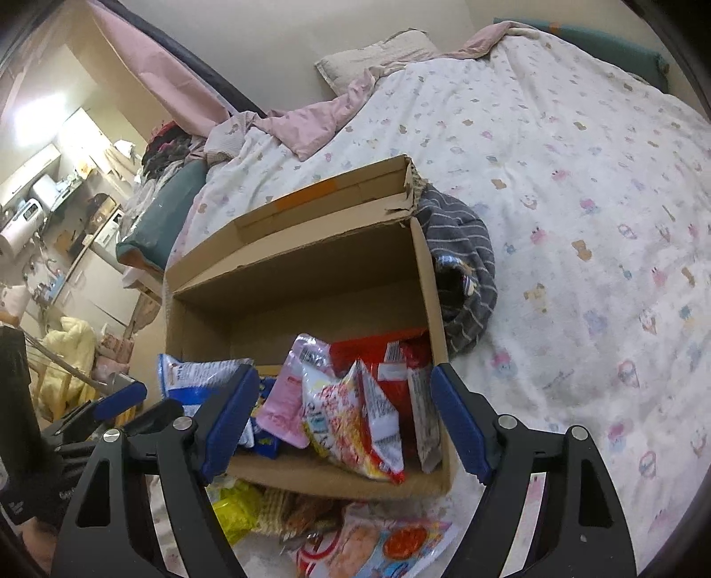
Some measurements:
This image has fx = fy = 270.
Depth check: is the pink pouch near 285,400 in front of pixel 352,479 from the camera's point of view? Write 1 for yes and 0 for no.

0

What distance is the blue-and-white bag near 200,378 from the camera at? Answer in a sentence.

The blue-and-white bag near 200,378 has a depth from the camera of 8.9 inches.

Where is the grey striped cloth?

It is on the bed, next to the right side of the cardboard box.

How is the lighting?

The scene is lit well enough to see clearly, with a bright glare at the upper left.

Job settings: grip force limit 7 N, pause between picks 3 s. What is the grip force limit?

7 N

Work out whether pixel 291,186 or the yellow bag near 236,507 is the more distant one. Answer in a sentence.

Comparing how far pixel 291,186 and the yellow bag near 236,507 are from the camera, the farther is pixel 291,186.

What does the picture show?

A gripper with black and blue fingers is in front of an open cardboard box of colourful packets on a bed with a patterned sheet.

The open cardboard box near 213,285 nearer to the lens than the grey striped garment near 467,267? Write 1 for yes and 0 for no.

0

